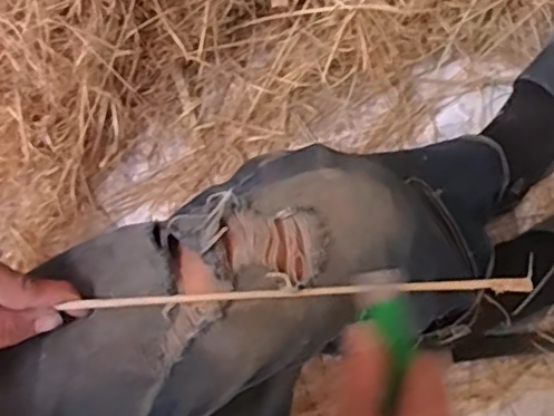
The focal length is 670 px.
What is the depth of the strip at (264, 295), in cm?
39.8
